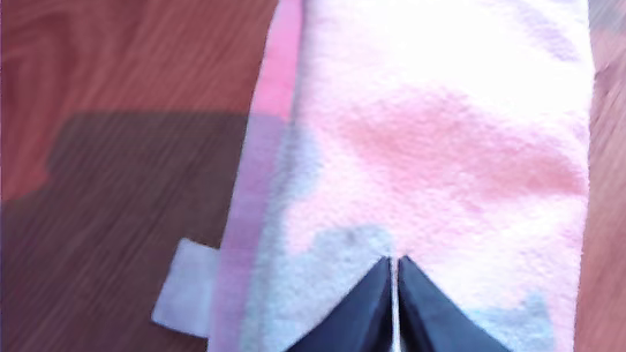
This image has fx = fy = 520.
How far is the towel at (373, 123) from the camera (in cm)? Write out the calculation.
True size ≈ 12.9 cm
Edge pixels: (250, 118), (588, 134)
Apparent size = √((588 - 250)² + (134 - 118)²) = 338 px
Distance = focal length × true size / apparent size = 520 × 12.9 / 338 = 19.8 cm
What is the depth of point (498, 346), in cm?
8.7
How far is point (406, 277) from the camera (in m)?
0.117
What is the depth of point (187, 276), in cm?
18.6
